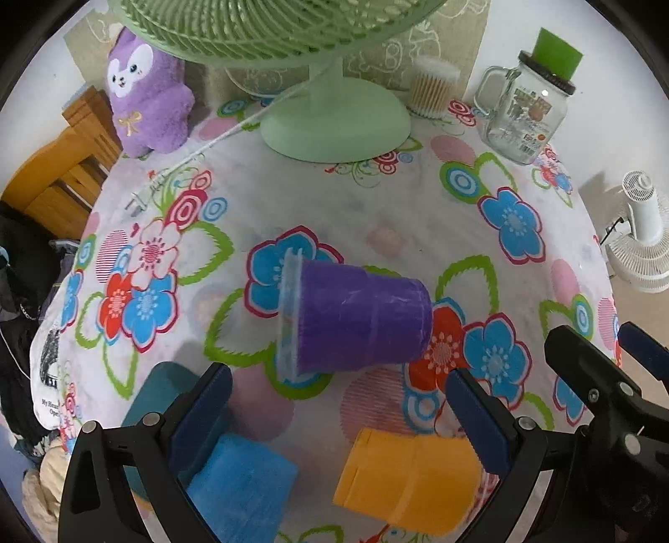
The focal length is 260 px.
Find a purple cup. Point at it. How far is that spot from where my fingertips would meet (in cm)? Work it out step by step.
Where the fingertips would meet: at (336, 357), depth ≈ 13.1 cm
Purple cup: at (349, 317), depth ≈ 11.9 cm
Forward = object depth − fingertip depth = 11.9 − 13.1 = -1.2 cm
Right of the fingertips ≈ 0.6 cm
Down from the fingertips ≈ -2.2 cm
Distance = √(forward² + right² + down²) = √((-1.2)² + 0.6² + (-2.2)²) = 2.6 cm
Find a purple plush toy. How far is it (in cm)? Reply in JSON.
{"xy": [166, 110], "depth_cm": 19.9}
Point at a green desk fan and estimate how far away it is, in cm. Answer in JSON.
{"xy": [342, 119], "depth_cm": 22.4}
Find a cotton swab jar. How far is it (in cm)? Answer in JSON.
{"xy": [433, 102], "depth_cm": 23.8}
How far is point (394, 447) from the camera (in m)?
0.118
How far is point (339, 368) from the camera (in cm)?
13.0
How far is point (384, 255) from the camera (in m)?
0.198
